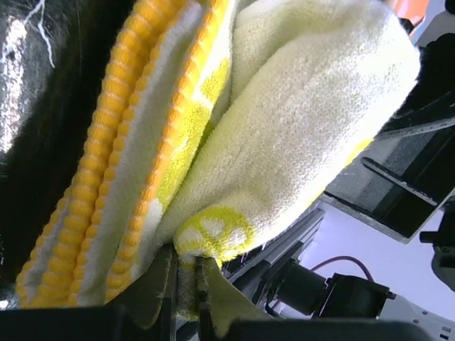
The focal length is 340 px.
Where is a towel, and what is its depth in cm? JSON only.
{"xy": [236, 106], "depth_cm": 12.0}
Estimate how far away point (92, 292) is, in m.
0.108
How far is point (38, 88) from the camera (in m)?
0.080
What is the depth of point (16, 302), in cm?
10.4
